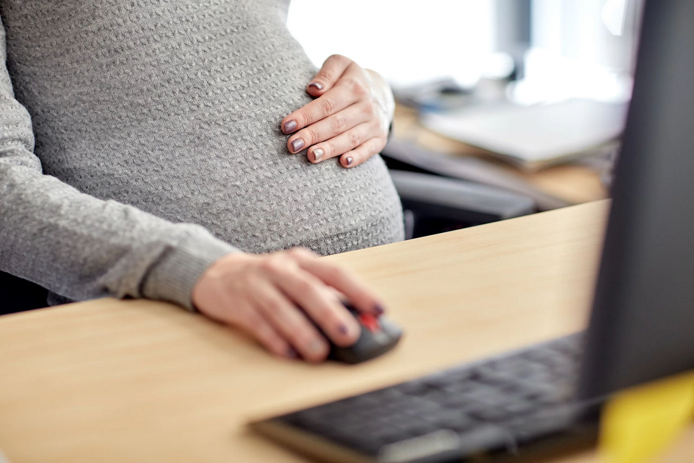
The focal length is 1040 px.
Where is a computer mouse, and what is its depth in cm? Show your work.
Location: (368, 338)
Opposite edges: (327, 357), (396, 325)
Size in pixels = √((396 − 327)² + (357 − 325)²) = 76 px
True size ≈ 6.2 cm
Depth = focal length × true size / size in pixels = 1040 × 6.2 / 76 = 84.8 cm
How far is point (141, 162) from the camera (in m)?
1.183
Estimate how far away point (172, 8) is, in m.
1.213
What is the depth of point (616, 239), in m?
0.679
